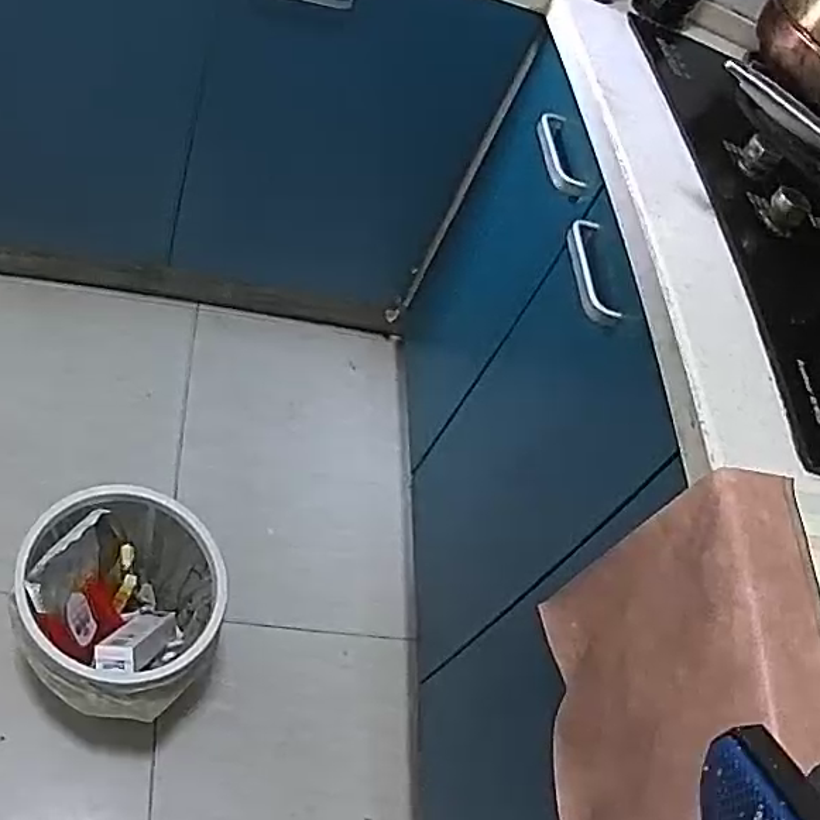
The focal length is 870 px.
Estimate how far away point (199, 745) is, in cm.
114.4
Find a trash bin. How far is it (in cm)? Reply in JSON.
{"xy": [179, 561], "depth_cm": 105.9}
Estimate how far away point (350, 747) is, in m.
1.201
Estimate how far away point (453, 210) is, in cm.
128.8
